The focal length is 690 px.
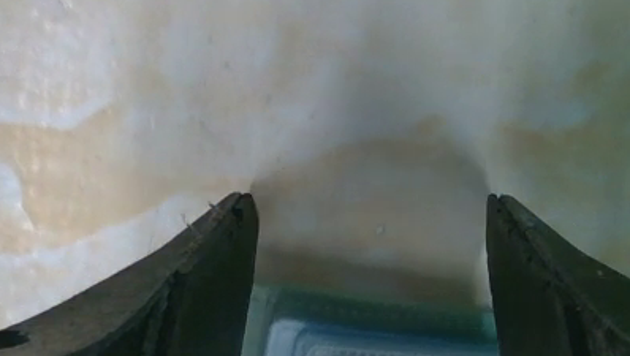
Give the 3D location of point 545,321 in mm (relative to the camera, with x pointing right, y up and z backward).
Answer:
(34, -21, -100)

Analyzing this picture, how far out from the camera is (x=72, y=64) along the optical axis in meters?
0.15

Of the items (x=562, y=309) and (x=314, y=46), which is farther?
(x=314, y=46)

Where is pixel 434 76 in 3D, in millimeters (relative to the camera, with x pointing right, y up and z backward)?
(27, 23, -150)

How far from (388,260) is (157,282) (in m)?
0.07

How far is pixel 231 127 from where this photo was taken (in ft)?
0.51

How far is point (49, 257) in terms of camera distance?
0.529 ft

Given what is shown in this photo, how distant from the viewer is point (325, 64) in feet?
0.49

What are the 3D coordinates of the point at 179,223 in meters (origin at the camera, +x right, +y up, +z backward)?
(-0.030, -0.010, -0.159)

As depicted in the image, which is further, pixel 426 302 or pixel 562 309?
pixel 426 302

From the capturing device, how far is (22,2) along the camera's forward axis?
5.95 inches

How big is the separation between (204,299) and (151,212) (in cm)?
5.5

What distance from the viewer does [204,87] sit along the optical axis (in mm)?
153

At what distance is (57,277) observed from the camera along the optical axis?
16.2cm

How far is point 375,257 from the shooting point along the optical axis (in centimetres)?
15.8

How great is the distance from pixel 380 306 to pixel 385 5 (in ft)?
0.23

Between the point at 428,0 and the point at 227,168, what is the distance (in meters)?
0.06

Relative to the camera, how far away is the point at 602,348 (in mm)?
76

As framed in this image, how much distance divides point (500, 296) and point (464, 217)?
2.7cm

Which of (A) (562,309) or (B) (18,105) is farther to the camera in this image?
(B) (18,105)

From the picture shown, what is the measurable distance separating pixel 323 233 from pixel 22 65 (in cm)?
7.6
